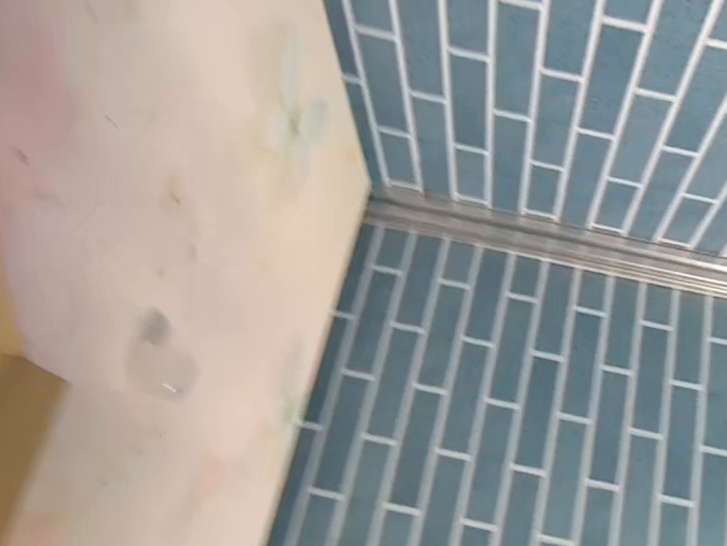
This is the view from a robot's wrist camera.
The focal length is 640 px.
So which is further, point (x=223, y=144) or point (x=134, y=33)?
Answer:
point (x=223, y=144)
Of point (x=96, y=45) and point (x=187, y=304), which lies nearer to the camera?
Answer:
point (x=96, y=45)
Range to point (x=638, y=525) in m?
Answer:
0.602
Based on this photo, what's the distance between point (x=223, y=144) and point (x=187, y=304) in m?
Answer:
0.094
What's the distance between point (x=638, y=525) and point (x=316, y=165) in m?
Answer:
0.457
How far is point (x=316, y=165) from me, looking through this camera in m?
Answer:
0.581
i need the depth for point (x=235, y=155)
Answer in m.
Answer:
0.448
